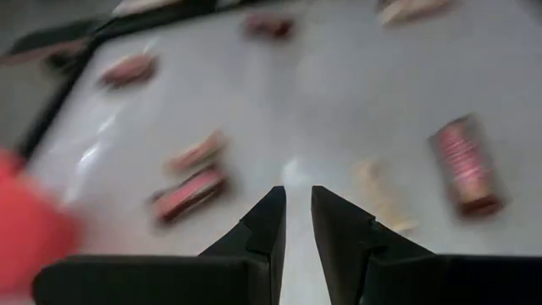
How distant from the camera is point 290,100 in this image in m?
0.38

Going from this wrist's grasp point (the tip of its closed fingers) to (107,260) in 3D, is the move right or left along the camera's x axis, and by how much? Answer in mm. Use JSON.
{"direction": "left", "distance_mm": 31}

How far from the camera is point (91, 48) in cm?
56.2

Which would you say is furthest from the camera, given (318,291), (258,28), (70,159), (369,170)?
(258,28)

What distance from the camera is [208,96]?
427 mm

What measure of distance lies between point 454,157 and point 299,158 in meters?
0.16

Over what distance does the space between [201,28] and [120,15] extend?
219 mm

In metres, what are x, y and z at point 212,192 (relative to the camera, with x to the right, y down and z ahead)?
(-0.067, 0.042, 0.307)

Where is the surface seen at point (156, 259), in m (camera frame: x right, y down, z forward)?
(-0.015, 0.013, 0.035)

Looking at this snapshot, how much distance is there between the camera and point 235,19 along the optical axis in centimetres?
53.1

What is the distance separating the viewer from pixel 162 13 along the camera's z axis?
0.57 meters

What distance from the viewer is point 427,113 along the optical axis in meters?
0.32

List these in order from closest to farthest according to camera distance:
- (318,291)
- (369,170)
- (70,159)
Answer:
(318,291) → (369,170) → (70,159)

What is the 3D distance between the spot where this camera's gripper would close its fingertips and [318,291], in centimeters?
17.3

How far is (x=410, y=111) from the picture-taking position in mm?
331

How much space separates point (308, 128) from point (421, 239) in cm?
17.5

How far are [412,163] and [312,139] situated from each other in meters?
0.12

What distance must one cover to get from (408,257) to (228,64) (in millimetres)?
448

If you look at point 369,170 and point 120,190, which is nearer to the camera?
point 369,170

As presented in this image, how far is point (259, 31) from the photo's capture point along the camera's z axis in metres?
0.48

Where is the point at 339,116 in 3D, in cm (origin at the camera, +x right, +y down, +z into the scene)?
(8.4, -5.0, 35.1)

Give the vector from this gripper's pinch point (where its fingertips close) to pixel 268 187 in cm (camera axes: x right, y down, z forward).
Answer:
(-1.6, 1.8, 20.6)

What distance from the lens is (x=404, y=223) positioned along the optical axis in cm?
26.1

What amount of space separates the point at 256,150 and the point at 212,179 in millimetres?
69

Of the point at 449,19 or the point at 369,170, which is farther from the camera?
the point at 449,19

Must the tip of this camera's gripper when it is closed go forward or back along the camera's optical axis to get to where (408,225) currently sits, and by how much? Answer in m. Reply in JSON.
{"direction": "forward", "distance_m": 0.150}

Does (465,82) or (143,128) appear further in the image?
(143,128)
